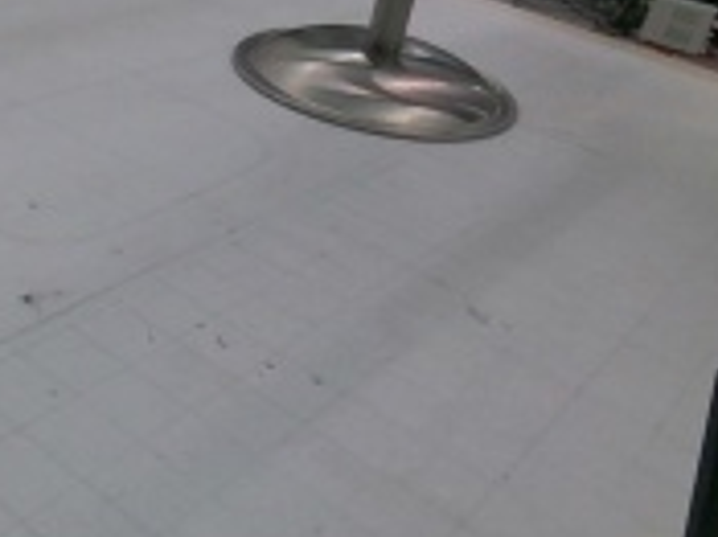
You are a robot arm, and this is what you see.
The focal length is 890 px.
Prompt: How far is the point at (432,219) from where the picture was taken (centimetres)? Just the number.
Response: 37.9

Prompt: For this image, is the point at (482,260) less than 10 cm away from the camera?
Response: No

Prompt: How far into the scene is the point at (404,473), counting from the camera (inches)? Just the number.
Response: 9.3

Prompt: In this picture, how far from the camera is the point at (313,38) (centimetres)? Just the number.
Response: 51.7

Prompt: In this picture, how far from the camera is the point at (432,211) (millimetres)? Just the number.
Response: 387

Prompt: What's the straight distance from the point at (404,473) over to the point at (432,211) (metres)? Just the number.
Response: 0.170

